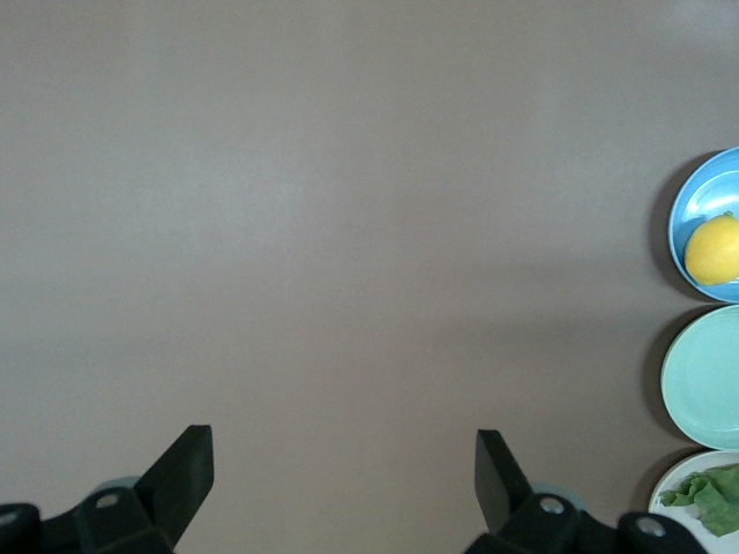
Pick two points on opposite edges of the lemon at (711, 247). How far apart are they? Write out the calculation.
Real size ≈ 8.0 cm
Endpoints: (711, 219), (711, 285)
Size in pixels = 285 - 219 = 66 px
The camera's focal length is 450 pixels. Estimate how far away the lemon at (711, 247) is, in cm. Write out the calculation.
Distance = focal length * real size / size in pixels = 450 * 8.0 / 66 = 54.5 cm
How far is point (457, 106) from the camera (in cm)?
56.6
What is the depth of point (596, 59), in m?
0.56
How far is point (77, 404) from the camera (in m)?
0.63
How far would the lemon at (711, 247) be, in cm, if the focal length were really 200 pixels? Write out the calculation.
Distance = focal length * real size / size in pixels = 200 * 8.0 / 66 = 24.2 cm
